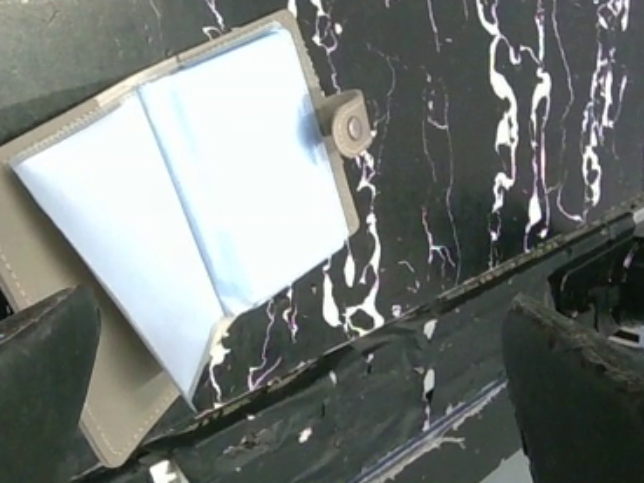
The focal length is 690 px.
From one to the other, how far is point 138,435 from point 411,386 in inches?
7.22

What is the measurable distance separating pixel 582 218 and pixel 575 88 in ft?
0.297

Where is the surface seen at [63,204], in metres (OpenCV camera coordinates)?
(-0.074, -0.010, 0.194)

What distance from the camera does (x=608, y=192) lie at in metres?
0.498

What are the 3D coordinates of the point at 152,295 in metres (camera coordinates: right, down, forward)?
(-0.055, 0.018, 0.224)

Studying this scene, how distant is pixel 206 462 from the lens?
0.938 feet

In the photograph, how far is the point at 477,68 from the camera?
1.219ft

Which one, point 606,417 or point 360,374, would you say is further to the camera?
point 360,374

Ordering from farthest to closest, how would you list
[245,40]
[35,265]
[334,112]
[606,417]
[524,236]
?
[524,236]
[334,112]
[245,40]
[35,265]
[606,417]

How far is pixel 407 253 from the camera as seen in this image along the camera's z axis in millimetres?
352

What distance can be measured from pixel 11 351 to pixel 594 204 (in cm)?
45.1

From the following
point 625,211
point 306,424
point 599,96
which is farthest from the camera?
point 625,211

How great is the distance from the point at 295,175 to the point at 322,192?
0.017 meters

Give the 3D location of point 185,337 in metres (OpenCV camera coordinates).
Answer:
(-0.047, 0.033, 0.235)

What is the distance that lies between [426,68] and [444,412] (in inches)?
7.58

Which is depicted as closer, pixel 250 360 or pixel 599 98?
pixel 250 360

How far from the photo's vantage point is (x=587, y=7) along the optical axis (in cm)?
44.4

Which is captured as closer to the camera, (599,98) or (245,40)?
(245,40)

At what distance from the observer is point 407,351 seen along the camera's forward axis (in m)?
0.365

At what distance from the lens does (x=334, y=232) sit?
297mm

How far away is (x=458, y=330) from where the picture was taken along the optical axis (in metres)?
0.392

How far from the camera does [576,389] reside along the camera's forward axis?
0.109 meters

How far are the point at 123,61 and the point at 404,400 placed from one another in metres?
0.229
